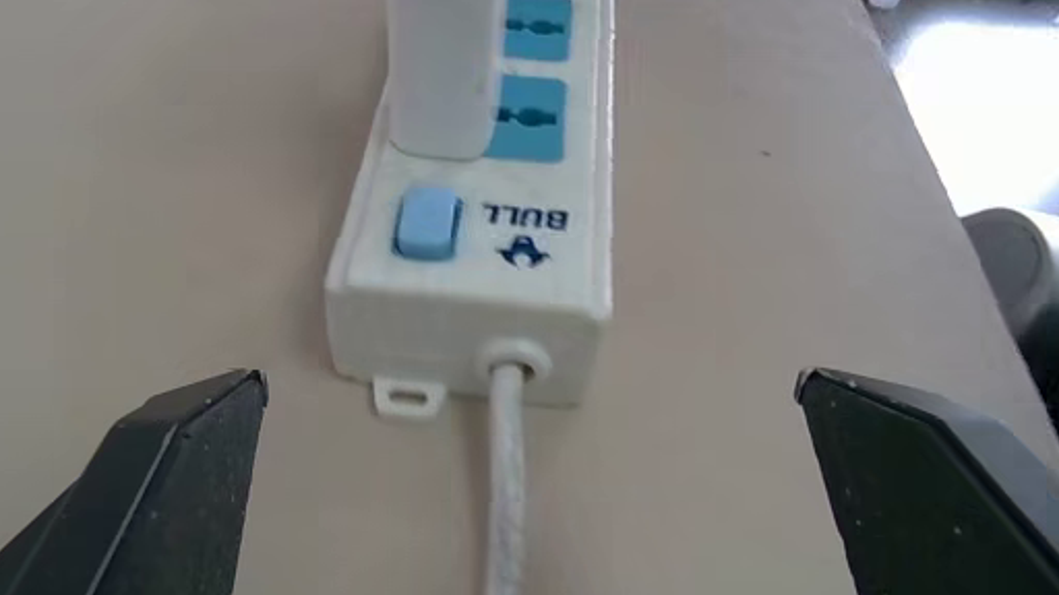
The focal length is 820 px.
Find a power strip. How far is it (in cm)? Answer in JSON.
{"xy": [472, 265], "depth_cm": 16.0}
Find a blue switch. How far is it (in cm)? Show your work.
Position in the image: (431, 207)
Endpoints: (397, 218), (458, 228)
Span in the image = sqrt((458 - 397)^2 + (228 - 218)^2) = 62 px
Actual span ≈ 1.2 cm
Depth = focal length * actual span / span in the image = 820 * 1.2 / 62 = 15.9 cm
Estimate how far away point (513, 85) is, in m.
0.196
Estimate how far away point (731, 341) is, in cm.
19.6
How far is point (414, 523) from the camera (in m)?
0.165
